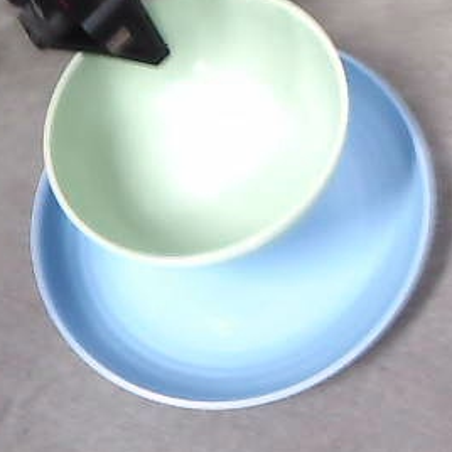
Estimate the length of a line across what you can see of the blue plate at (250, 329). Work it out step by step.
Actual span ≈ 18.9 cm
Edges: (60, 328), (433, 179)
Apparent span = sqrt((433 - 60)^2 + (328 - 179)^2) = 402 px
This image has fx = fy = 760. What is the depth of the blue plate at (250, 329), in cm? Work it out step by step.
Depth = focal length * actual span / apparent span = 760 * 18.9 / 402 = 35.7 cm
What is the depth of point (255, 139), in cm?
38.4
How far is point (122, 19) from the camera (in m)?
0.328
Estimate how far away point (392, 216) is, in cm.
36.8
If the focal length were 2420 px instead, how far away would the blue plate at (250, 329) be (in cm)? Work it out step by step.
Depth = focal length * actual span / apparent span = 2420 * 18.9 / 402 = 113.8 cm
